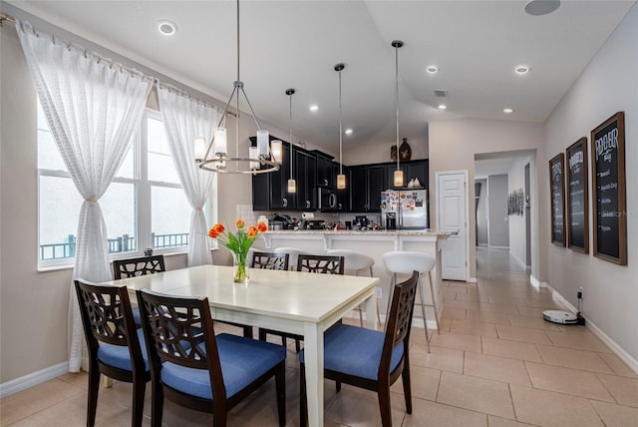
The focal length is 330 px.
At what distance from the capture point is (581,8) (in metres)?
2.51

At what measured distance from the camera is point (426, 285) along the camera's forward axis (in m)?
3.61

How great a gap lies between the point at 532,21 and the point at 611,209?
1.73m

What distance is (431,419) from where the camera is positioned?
1.95 metres

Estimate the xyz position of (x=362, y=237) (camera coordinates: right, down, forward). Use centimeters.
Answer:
(50, 28, 375)

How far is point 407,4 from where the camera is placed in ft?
9.02

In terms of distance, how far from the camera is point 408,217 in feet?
21.1

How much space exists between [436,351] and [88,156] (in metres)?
3.42

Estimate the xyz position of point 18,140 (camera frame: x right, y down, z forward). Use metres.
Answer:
(-2.19, -0.53, 2.38)

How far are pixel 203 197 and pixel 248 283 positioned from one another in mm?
1890

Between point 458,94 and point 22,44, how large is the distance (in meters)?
4.71

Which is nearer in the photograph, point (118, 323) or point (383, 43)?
point (118, 323)

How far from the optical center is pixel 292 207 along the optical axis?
531cm

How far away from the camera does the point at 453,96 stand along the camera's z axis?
4.72 meters

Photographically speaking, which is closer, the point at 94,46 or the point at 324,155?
the point at 94,46

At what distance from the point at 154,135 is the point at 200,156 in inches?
57.3

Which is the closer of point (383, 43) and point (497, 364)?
point (497, 364)

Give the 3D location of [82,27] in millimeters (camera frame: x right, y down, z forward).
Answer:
(-1945, -1528, 2674)

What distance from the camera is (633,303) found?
251 cm

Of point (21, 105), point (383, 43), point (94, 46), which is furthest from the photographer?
point (383, 43)

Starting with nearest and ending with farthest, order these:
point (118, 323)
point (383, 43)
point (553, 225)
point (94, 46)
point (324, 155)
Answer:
1. point (118, 323)
2. point (94, 46)
3. point (383, 43)
4. point (553, 225)
5. point (324, 155)

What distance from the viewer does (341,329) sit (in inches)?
82.6

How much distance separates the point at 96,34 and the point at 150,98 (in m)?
0.69
